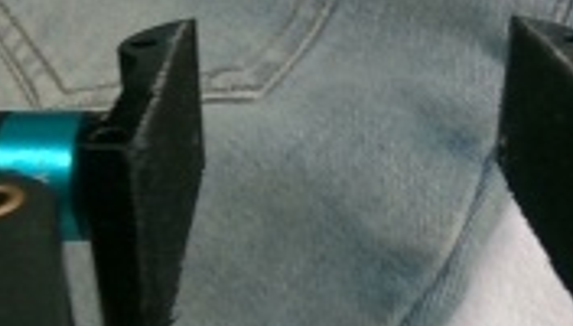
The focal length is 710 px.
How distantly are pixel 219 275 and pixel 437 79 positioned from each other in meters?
0.07

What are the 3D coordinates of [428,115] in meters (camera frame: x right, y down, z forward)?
(0.034, -0.012, 0.170)

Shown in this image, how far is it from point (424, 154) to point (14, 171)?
0.10 metres

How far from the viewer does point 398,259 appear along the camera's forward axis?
6.11 inches

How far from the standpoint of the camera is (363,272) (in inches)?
5.99

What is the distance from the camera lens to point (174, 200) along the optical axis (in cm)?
9.5

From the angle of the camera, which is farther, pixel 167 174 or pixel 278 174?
pixel 278 174

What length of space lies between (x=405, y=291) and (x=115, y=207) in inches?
3.44

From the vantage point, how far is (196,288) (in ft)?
0.50

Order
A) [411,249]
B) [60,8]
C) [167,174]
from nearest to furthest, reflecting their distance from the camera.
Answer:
[167,174], [411,249], [60,8]

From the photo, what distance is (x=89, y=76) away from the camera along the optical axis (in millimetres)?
200

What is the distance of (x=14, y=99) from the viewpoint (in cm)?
19.8

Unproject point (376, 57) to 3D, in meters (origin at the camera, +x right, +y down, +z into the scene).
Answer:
(0.023, -0.028, 0.183)

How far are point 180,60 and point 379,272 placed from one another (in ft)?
0.24

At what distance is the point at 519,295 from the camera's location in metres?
0.15

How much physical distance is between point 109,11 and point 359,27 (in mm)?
74

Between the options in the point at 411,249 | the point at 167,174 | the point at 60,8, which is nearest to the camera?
the point at 167,174

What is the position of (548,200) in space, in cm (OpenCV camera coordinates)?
(3.7, 0.5, 10.1)

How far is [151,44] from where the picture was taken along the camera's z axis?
0.10 metres

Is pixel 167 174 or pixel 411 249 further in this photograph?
pixel 411 249

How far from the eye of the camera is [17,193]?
7.6 cm

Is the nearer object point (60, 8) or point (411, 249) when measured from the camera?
point (411, 249)

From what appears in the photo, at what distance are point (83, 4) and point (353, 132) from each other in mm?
94
